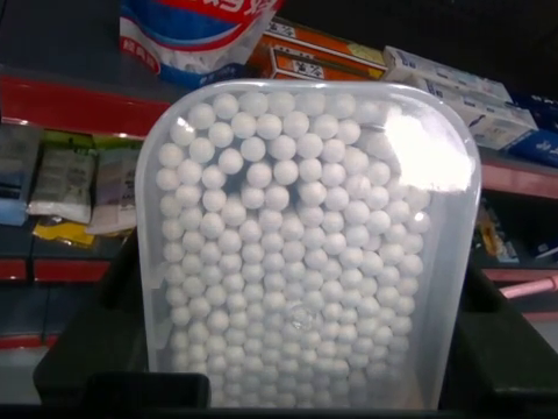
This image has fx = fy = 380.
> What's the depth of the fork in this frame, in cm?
This photo doesn't show any fork.
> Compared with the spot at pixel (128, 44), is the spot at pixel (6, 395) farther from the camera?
yes
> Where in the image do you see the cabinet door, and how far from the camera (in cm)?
I don't see the cabinet door anywhere in the frame.
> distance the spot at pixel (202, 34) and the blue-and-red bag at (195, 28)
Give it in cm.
0.8 cm
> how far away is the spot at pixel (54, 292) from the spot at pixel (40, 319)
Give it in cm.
7.1 cm
